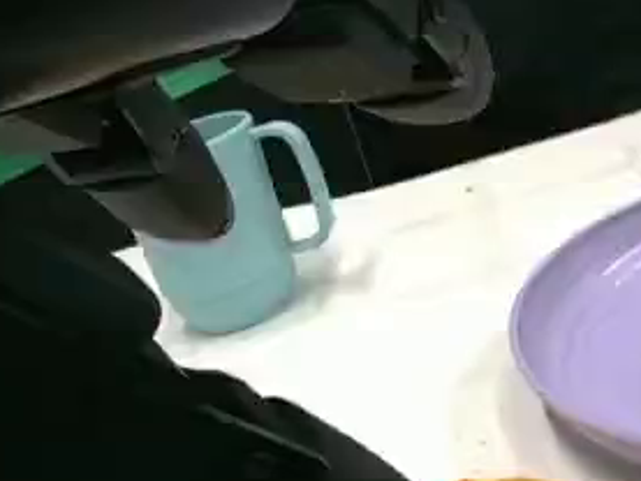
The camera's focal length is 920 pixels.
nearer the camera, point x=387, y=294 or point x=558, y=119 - point x=387, y=294
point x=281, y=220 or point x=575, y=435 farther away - point x=281, y=220
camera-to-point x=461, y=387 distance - 0.35 metres
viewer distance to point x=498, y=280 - 0.42 metres
